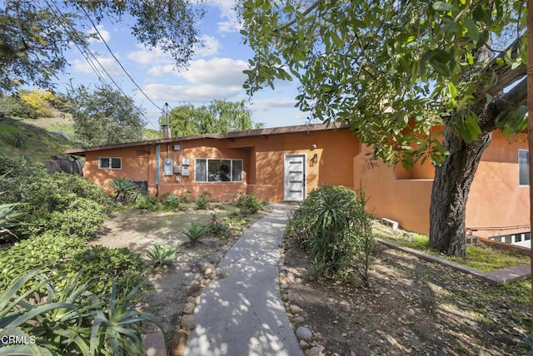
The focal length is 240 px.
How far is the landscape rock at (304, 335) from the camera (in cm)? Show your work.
Opposite edges: (295, 334), (312, 334)
Actual size ≈ 15.3 cm
Apparent size = 312 − 295 = 17 px
Depth = focal length × actual size / apparent size = 240 × 15.3 / 17 = 216.0 cm
